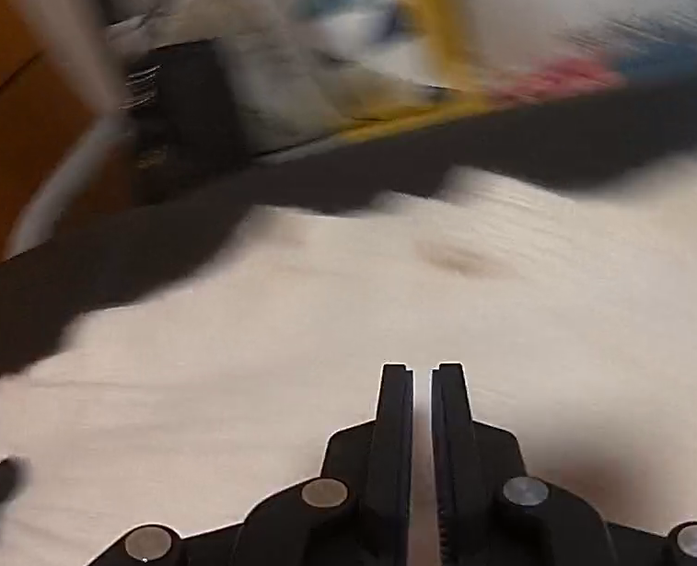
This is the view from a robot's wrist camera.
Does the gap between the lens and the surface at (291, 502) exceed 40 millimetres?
Yes.

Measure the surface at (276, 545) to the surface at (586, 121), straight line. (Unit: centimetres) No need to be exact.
The distance is about 27 centimetres.

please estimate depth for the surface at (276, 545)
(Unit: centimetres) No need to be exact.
I'd say 7 centimetres.

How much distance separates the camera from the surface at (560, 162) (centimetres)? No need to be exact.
26 centimetres or so.

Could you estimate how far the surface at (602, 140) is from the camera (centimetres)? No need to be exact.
About 26 centimetres from the camera.

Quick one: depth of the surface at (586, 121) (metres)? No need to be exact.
I'd estimate 0.27 metres.

